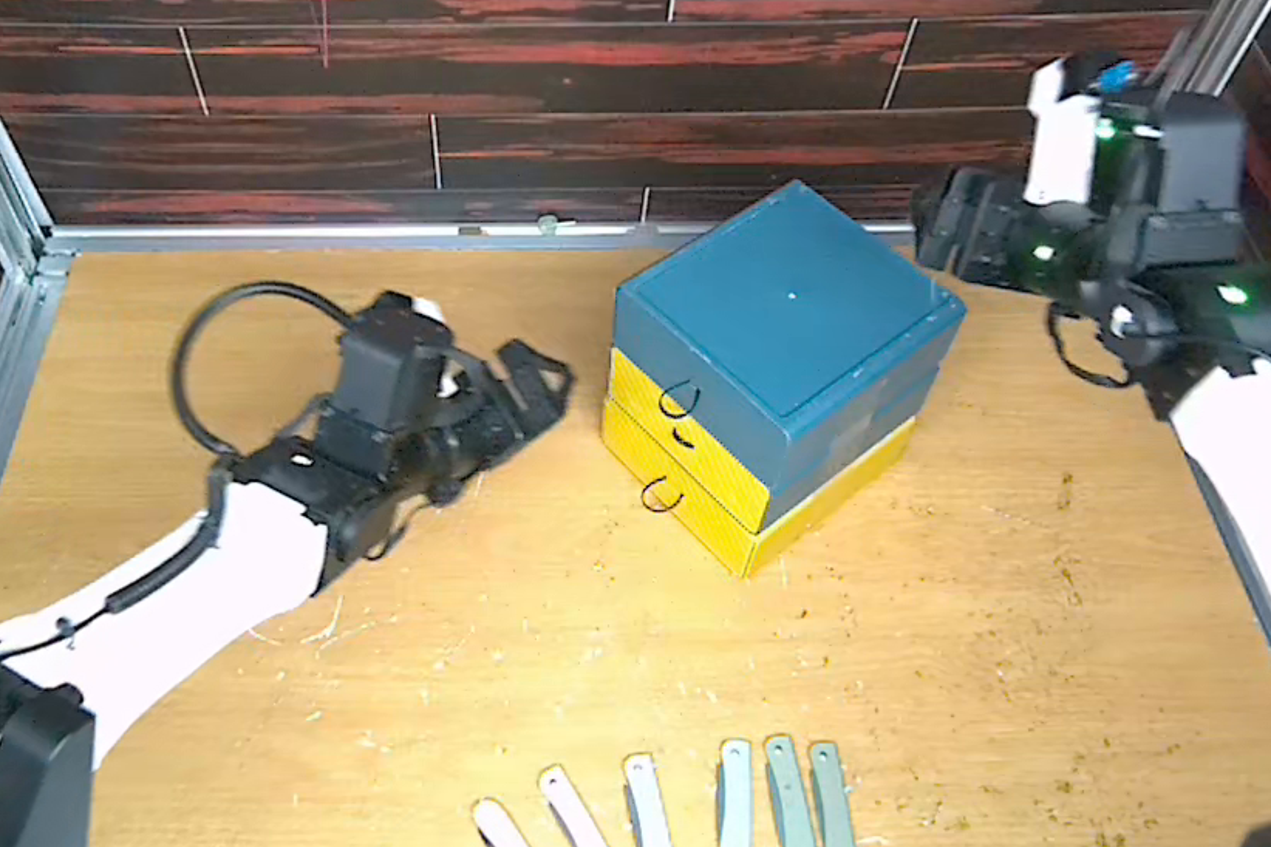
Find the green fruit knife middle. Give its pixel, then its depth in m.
(784, 785), 0.858 m
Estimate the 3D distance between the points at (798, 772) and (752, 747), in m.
0.038
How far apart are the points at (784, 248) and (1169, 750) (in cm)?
49.2
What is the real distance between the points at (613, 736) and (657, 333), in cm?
32.2
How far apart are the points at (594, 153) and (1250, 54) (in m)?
0.610
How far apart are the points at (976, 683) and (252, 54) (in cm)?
84.0
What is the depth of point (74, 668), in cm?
47.4
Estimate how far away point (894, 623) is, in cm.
95.5
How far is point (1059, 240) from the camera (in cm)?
64.3
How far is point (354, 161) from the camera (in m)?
1.192
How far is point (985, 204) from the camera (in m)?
0.681
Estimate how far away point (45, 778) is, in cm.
43.2
